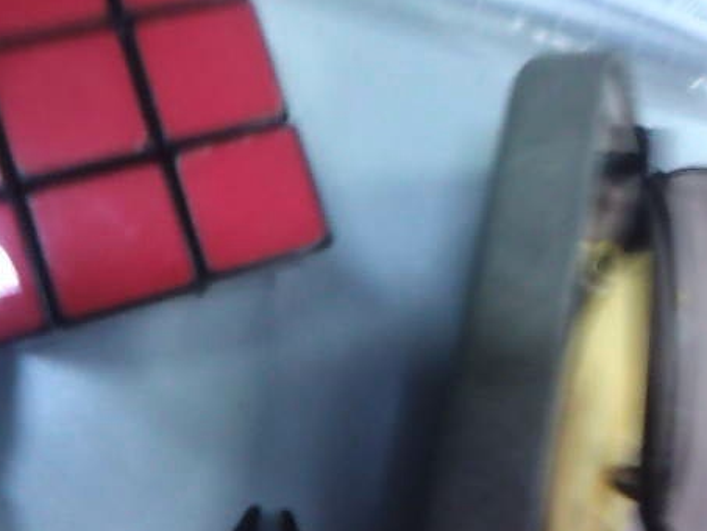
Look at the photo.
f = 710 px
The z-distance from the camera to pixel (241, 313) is 15.0 cm.
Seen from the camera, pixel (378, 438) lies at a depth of 15.5 cm.
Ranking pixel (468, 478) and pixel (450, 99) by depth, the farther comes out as pixel (450, 99).
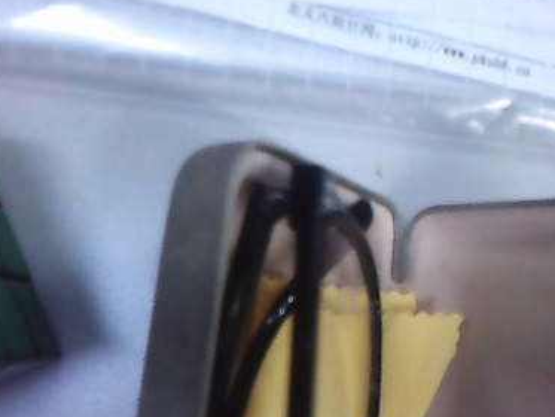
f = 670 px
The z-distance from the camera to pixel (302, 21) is 17.2 cm.
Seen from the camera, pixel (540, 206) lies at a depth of 13.8 cm.
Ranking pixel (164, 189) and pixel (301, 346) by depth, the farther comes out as pixel (164, 189).
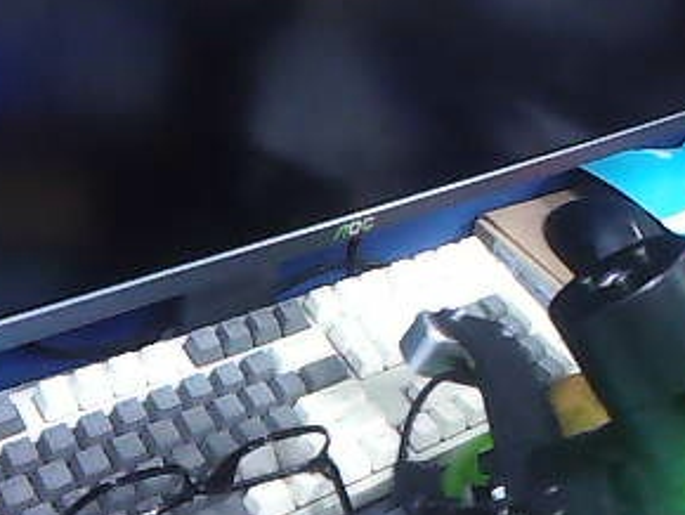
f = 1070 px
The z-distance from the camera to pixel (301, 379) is 61.3 cm.
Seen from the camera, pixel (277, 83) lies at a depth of 43.1 cm.
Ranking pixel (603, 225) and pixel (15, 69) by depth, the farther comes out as pixel (603, 225).
